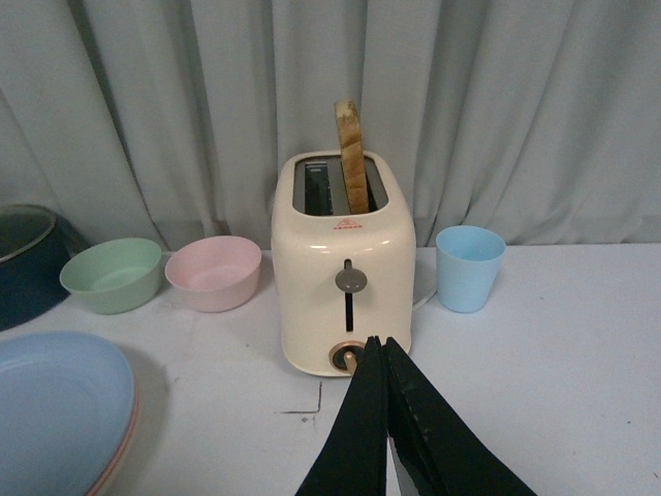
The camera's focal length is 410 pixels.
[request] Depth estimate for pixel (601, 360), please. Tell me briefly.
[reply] Maybe 16.6 inches.
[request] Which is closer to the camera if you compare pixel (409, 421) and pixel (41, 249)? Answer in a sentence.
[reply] That would be pixel (409, 421).
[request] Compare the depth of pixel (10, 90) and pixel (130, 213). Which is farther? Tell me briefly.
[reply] Farther: pixel (130, 213)
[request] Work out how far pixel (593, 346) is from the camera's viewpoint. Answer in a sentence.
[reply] It's about 17.2 inches away.
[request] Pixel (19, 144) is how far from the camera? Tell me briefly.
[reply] About 19.7 inches.
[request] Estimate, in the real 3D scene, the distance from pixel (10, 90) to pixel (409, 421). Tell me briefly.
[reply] 22.3 inches or so.
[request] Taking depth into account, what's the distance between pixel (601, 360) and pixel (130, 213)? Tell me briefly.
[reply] Straight line: 23.3 inches.
